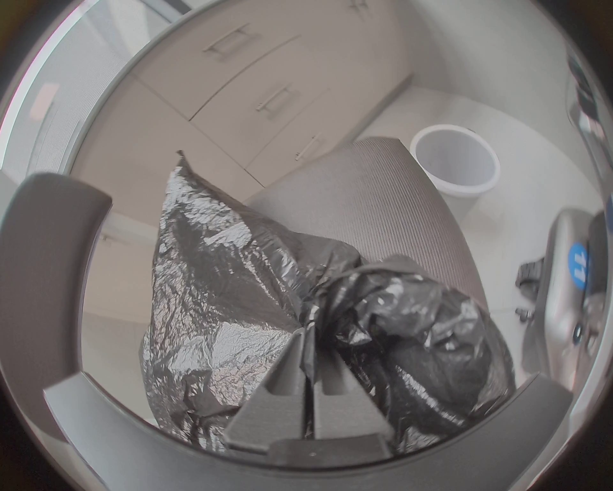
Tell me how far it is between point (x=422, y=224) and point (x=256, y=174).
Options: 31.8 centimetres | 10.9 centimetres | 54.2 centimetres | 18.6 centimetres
54.2 centimetres
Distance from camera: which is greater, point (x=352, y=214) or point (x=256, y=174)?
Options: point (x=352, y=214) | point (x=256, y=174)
point (x=256, y=174)
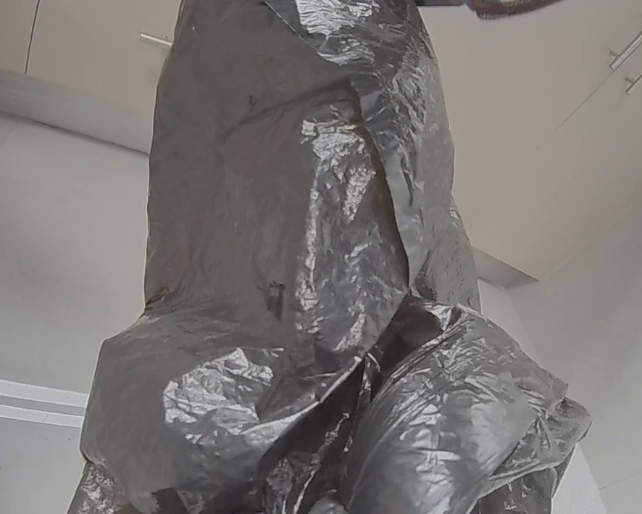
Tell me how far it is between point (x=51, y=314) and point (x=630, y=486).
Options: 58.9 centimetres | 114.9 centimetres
114.9 centimetres
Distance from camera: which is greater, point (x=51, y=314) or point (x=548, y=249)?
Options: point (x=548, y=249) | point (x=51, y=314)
point (x=548, y=249)
